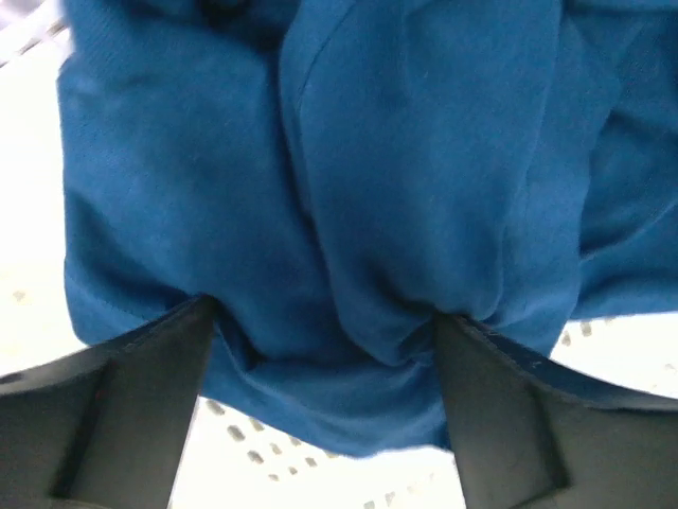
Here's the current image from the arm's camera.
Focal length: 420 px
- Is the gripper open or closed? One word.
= Open
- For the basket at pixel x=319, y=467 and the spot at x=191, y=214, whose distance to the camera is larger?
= basket at pixel x=319, y=467
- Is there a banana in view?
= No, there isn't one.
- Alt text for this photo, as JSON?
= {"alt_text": "Blue fabric bunched up near two dark gripper fingers, over a white surface with small holes"}
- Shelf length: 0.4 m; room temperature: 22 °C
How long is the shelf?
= The shelf is 0.4 m long.
